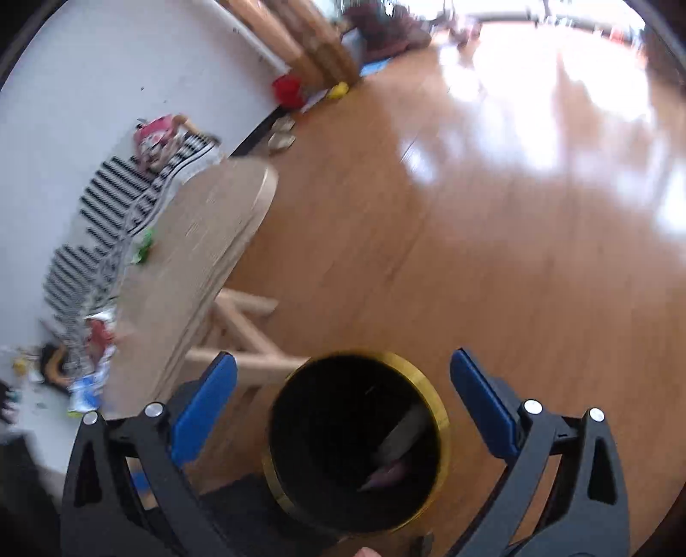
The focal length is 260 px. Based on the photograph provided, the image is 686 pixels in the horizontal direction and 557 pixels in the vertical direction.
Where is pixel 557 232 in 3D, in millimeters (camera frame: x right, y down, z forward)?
(563, -130, 520)

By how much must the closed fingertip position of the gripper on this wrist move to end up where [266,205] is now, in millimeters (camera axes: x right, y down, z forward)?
(-75, -108, 104)

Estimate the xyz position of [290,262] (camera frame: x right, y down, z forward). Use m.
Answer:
(-0.199, -0.068, 0.945)

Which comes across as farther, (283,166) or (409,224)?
(283,166)

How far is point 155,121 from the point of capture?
113.9 centimetres

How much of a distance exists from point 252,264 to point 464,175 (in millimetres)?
879

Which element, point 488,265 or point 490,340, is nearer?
point 490,340

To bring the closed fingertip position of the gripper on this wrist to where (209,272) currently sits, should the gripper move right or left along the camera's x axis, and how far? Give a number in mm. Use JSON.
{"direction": "left", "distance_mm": 128}

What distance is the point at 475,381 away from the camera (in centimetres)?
8.2

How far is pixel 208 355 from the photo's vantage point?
0.292 m

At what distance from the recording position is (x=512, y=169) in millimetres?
668

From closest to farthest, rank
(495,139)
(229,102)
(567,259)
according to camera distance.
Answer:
(567,259)
(495,139)
(229,102)

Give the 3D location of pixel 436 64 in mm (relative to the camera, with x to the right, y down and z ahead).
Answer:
(638, -1510, 1288)

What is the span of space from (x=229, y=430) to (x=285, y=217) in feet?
2.854

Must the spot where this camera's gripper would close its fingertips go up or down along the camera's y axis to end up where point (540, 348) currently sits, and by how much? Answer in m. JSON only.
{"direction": "down", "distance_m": 0.109}

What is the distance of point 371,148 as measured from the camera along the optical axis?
106.8 cm

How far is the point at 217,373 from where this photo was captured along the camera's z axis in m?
0.089

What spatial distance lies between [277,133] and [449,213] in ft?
5.132

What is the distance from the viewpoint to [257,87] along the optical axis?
1751 mm

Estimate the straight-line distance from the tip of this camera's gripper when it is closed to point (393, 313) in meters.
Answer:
0.543

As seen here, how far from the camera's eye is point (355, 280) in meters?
0.764

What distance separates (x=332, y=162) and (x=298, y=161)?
28.5 centimetres

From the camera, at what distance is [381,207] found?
85.4 centimetres

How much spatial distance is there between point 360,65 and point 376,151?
4.624 ft

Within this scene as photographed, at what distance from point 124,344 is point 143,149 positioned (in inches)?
59.72

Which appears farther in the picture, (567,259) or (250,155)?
(250,155)

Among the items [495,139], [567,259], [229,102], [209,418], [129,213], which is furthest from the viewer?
[229,102]
